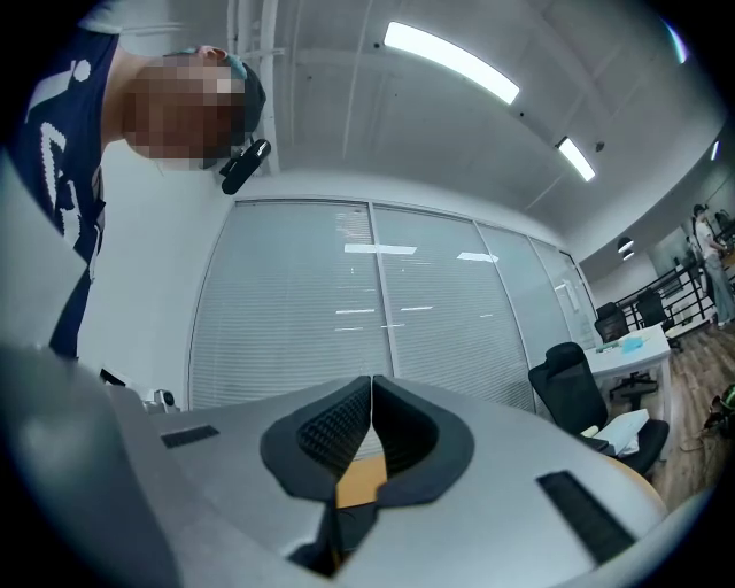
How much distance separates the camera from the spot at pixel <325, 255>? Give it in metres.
1.05
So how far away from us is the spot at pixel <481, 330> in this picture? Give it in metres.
1.07
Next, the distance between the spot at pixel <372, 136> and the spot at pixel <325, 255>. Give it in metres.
1.88
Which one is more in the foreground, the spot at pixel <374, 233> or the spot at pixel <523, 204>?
spot at pixel <374, 233>
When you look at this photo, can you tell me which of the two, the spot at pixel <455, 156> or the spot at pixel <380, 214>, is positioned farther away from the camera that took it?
spot at pixel <455, 156>
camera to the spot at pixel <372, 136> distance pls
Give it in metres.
1.73
